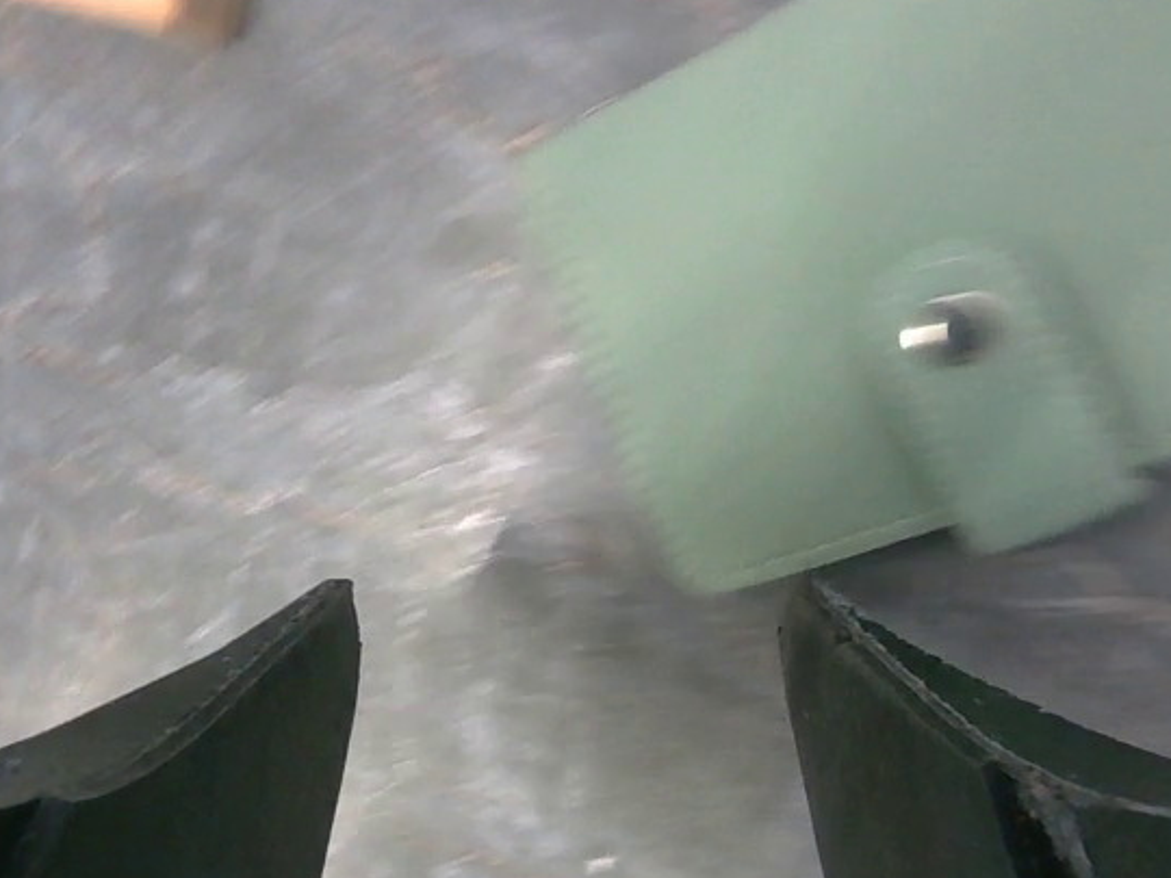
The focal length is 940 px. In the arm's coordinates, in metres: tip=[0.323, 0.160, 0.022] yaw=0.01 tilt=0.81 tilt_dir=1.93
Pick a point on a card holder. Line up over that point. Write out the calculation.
Card holder: pixel (966, 248)
Spot straight below the gripper: (602, 573)
Gap right in the picture ≈ 0.058 m
Gap up in the picture ≈ 0.053 m
Picture right, in the arm's axes = (cos(yaw), sin(yaw)) = (cos(0.01), sin(0.01)) = (1.000, 0.010)
Picture up, in the arm's axes = (-sin(yaw), cos(yaw)) = (-0.010, 1.000)
Move = gap right × picture right + gap up × picture up = 0.058 × (1.000, 0.010) + 0.053 × (-0.010, 1.000) = (0.057, 0.054) m
Target = tip + move = (0.323, 0.160) + (0.057, 0.054) = (0.380, 0.214) m
Length of the move = √(0.057² + 0.054²) = 0.079 m
Already lined up (within 0.02 m)? 0.079 ≥ 0.02, so no
